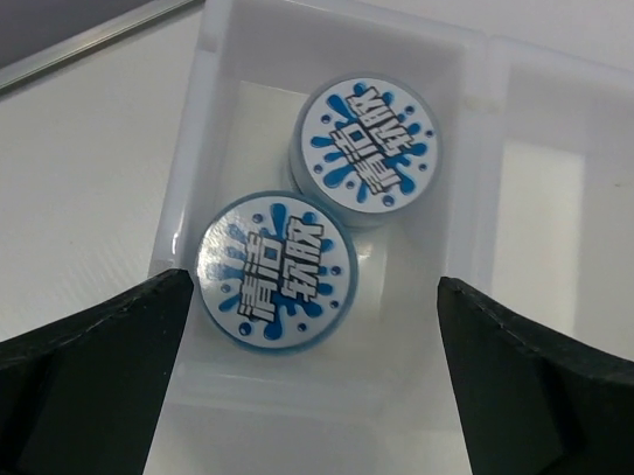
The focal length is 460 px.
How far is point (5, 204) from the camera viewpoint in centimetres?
23.1

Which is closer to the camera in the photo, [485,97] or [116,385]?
[116,385]

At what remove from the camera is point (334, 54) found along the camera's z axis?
207 mm

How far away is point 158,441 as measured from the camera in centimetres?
22.7

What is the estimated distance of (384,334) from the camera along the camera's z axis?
0.236m

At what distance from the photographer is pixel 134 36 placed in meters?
0.253

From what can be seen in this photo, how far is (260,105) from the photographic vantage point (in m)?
0.256

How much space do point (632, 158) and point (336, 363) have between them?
0.195m

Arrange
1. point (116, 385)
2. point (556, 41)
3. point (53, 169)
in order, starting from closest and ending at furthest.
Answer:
1. point (116, 385)
2. point (53, 169)
3. point (556, 41)

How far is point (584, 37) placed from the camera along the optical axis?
296 millimetres

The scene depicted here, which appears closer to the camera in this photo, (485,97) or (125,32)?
(485,97)

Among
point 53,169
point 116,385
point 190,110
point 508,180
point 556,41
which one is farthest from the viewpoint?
point 556,41

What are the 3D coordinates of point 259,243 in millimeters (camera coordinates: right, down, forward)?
(-21, 2, 174)

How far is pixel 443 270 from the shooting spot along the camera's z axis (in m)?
0.181

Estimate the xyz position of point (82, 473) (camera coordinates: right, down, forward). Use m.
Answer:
(-0.045, 0.045, 0.088)

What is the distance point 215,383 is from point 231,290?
5.0cm

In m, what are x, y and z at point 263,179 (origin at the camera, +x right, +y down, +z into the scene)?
(-0.029, -0.032, 0.251)

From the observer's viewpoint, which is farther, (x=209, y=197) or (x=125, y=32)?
(x=125, y=32)

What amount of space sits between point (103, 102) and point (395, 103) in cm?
15.7

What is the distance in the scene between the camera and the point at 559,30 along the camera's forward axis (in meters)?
0.294

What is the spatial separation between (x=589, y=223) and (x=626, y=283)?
0.047 metres

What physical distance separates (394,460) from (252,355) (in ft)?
0.345

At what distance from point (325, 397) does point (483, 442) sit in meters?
0.103
